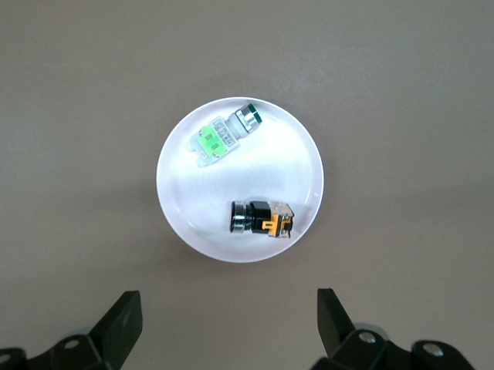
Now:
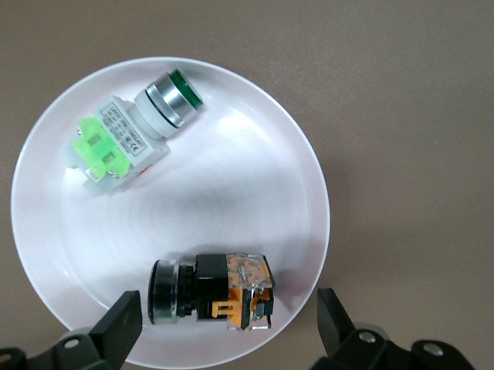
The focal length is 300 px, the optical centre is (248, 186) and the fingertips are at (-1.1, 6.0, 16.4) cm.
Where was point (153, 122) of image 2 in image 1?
[238, 129]
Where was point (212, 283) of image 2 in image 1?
[263, 212]
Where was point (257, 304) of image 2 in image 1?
[284, 225]
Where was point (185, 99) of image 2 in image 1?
[254, 118]
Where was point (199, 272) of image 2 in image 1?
[256, 207]
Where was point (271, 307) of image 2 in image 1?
[291, 227]
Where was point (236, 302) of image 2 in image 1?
[274, 222]
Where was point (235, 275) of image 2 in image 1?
[273, 210]
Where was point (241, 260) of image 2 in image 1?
[275, 204]
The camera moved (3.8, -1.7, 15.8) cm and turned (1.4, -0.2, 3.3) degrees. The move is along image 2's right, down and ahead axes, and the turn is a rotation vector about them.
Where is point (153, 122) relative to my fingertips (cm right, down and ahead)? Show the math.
Match in image 1: (238, 129)
Lens distortion: small
With the camera's turn undone = (238, 129) rotated by (-1.4, 0.2, -3.3) degrees = (236, 137)
Disparity in x = 236 - 153 = 83 px
Pixels from centre = 236 - 248 = -12 px
Depth = (focal length * move right - pixels from centre * move ahead) / disparity = (300 * 3.8 - (-12) * 15.8) / 83 = (1140 - (-189.6)) / 83 = 1329.6 / 83 = 16.0 cm
Right of the camera = (x - centre x) * depth / focal length = (153 - 248) * 16.0 / 300 = -5.1 cm
Down from the camera = (y - centre y) * depth / focal length = (122 - 186) * 16.0 / 300 = -3.4 cm
From the fingertips = (right, down, depth) - fingertips = (-5.1, -3.4, 16.0) - (-1.1, 6.0, 16.4) = (-4.0, -9.4, -0.4) cm
If I closed now, would that point be between the fingertips? no
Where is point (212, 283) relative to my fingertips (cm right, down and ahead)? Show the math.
Match in image 1: (263, 212)
Lens distortion: small
With the camera's turn undone = (263, 212) rotated by (-1.4, 0.2, -3.3) degrees = (266, 218)
Disparity in y = 218 - 283 = -65 px
Pixels from centre = 218 - 186 = 32 px
Depth = (focal length * move down - pixels from centre * move ahead) / disparity = (300 * (-1.7) - 32 * 15.8) / (-65) = (-510 - 505.6) / (-65) = -1015.6 / (-65) = 15.6 cm
Right of the camera = (x - centre x) * depth / focal length = (212 - 248) * 15.6 / 300 = -1.9 cm
Down from the camera = (y - centre y) * depth / focal length = (283 - 186) * 15.6 / 300 = 5.0 cm
From the fingertips = (right, down, depth) - fingertips = (-1.9, 5.0, 15.6) - (-1.1, 6.0, 16.4) = (-0.8, -1.0, -0.8) cm
If I closed now, would that point be between the fingertips? yes
